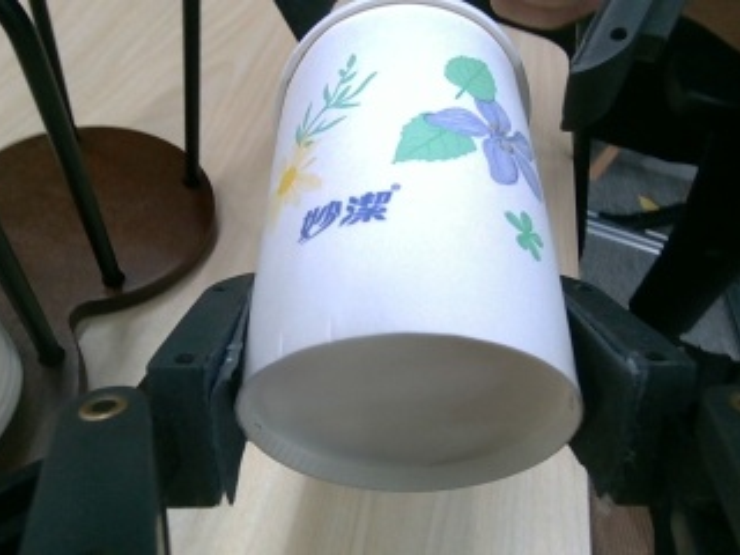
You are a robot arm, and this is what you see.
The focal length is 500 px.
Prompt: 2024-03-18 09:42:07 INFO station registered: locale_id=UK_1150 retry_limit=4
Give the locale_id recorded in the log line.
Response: UK_1150

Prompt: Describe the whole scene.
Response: Two dark gripper jaws hold a tilted white cup decorated with flowers, leaves and blue Chinese characters, with its base towards the camera. On the left, a dark brown wooden base with black rods stands on a light wood-grain surface. Part of someone's hand is visible at the top, and the floor and some dark objects are on the right.

Prompt: Say which is nearer to the lens: the spot at pixel [211, 274] or the spot at pixel [306, 269].
Response: the spot at pixel [306, 269]

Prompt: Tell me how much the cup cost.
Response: Can't tell from the photo.

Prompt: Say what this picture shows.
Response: A white paper cup printed with flowers and leaves is held between the dark jaws of a gripper above a light wooden surface.

Prompt: Say the depth of the spot at pixel [424, 398].
Response: 68 mm

